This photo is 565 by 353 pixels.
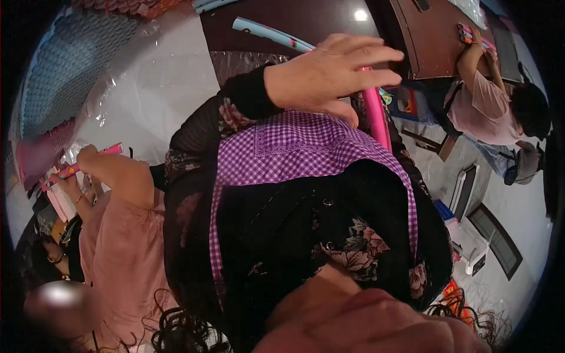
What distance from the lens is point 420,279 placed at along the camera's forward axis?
4.05 inches

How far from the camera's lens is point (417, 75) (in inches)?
15.00

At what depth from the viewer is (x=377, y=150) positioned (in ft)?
0.656

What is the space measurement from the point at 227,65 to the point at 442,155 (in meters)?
1.513

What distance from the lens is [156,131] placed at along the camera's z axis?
1.752 ft

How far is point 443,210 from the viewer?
67.94 inches

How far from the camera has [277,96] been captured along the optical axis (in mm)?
181

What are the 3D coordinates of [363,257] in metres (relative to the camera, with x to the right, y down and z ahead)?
(0.064, 0.063, 0.121)

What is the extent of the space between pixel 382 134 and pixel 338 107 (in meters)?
0.097

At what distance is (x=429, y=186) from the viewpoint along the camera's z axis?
1.689 metres

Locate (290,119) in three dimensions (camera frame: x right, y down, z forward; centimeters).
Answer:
(1.3, -8.8, 26.4)

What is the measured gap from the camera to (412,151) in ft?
4.691

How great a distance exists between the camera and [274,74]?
0.175 metres

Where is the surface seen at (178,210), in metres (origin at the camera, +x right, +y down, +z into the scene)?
(-0.134, 0.044, 0.204)
